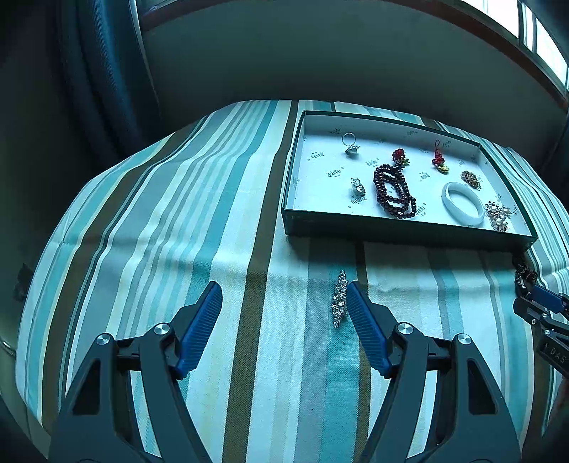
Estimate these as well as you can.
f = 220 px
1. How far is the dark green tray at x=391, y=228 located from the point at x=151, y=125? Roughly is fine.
81 centimeters.
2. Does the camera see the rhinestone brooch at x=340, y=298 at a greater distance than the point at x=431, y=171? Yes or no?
No.
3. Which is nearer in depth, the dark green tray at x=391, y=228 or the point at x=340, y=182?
The dark green tray at x=391, y=228.
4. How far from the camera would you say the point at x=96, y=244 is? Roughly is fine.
21 centimeters.
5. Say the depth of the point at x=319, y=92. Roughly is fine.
61 centimeters.
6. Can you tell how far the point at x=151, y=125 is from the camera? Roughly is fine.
61 centimeters.
